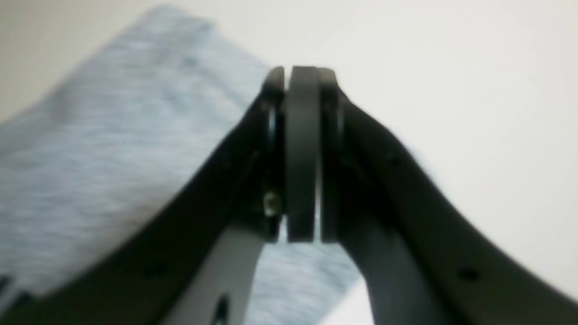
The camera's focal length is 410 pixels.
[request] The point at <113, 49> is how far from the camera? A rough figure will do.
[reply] Roughly 0.30 meters.
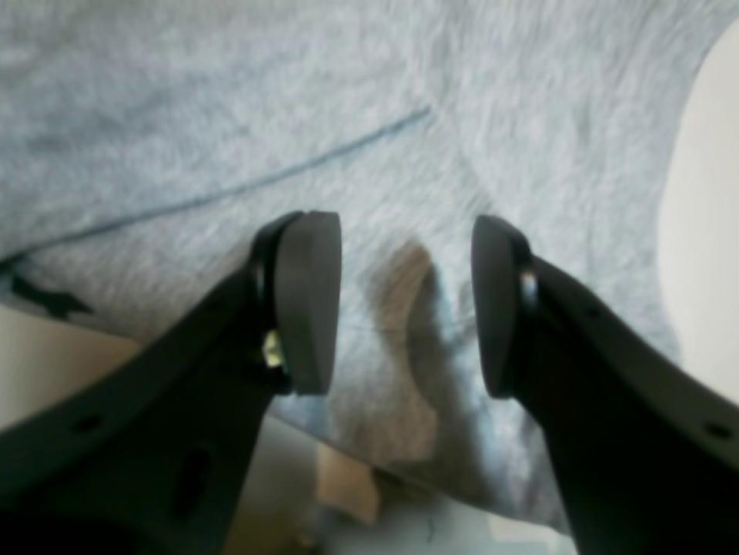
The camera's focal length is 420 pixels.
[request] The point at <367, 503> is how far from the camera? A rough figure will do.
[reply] Roughly 0.14 meters.
